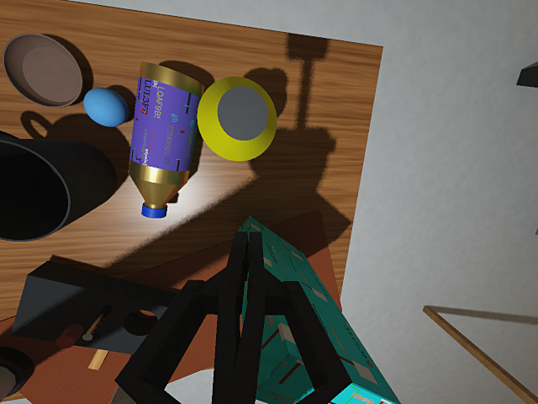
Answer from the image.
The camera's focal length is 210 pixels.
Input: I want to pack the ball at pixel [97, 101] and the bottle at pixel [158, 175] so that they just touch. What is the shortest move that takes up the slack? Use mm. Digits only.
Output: 16
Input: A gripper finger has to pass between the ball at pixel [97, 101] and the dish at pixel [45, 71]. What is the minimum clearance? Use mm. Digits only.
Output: 11
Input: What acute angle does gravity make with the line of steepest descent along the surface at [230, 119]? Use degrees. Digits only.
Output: 90
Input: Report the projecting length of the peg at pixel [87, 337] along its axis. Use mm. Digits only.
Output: 48
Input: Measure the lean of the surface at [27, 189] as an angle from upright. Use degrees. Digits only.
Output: 2
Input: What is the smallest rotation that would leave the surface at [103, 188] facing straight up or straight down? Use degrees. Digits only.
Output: 88
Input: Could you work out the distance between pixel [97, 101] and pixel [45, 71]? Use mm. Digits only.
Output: 83
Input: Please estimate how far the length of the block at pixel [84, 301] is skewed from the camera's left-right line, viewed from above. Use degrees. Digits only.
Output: 27
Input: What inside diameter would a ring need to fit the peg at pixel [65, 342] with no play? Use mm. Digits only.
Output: 22
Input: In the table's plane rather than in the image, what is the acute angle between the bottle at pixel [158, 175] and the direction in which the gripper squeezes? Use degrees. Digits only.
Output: 75
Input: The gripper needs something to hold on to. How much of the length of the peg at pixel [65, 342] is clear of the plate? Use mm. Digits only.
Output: 20
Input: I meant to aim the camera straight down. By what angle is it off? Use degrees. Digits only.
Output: 20
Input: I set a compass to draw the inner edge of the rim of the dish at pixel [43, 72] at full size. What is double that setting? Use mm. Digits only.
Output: 70
